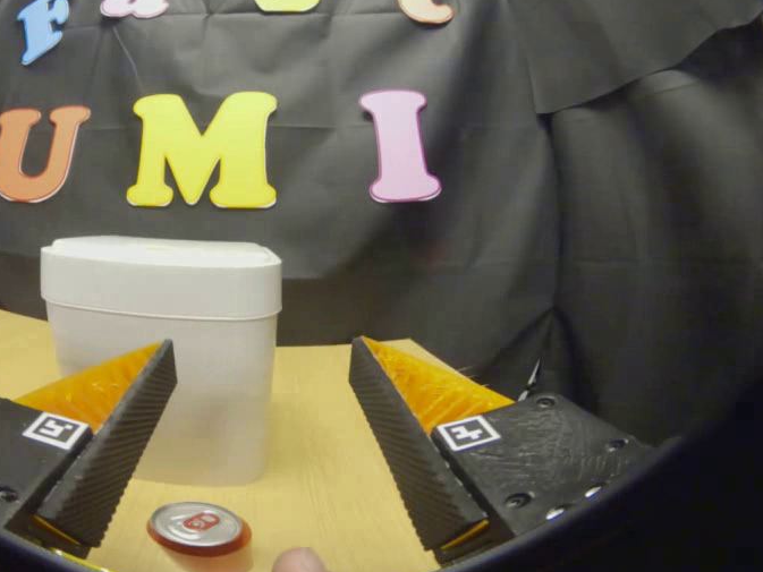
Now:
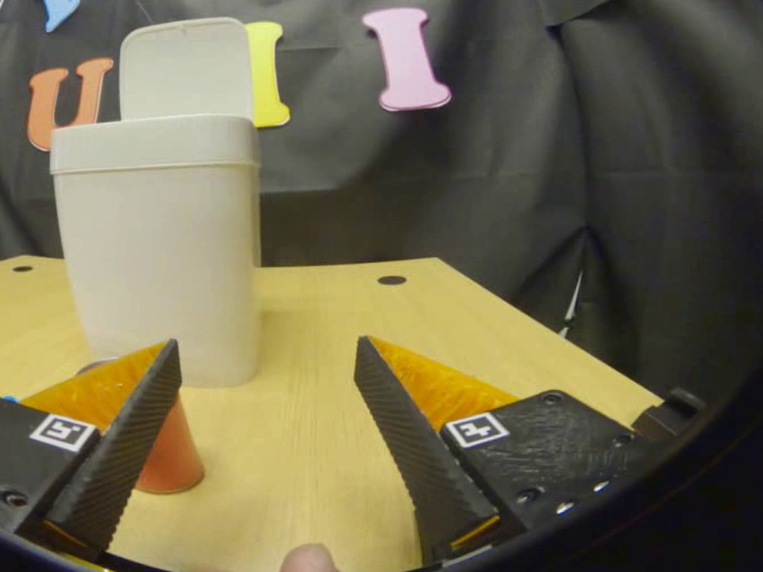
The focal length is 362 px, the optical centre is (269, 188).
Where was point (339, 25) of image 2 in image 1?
[335, 103]
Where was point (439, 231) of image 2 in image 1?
[414, 316]
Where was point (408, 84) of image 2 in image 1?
[400, 175]
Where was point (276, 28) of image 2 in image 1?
[269, 100]
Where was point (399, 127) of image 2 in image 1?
[386, 217]
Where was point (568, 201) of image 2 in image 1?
[539, 285]
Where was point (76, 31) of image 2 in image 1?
[54, 69]
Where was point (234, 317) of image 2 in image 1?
[256, 448]
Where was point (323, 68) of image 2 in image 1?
[315, 150]
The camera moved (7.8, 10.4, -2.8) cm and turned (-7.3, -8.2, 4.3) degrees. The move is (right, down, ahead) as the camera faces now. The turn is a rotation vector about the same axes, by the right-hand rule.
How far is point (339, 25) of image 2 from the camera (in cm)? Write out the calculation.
Match in image 1: (335, 103)
Lens distortion: too large to triangulate
Depth by eye ~ 80.1 cm
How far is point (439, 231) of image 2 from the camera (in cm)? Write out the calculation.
Match in image 1: (414, 316)
Lens distortion: too large to triangulate
Depth by eye ~ 74.8 cm
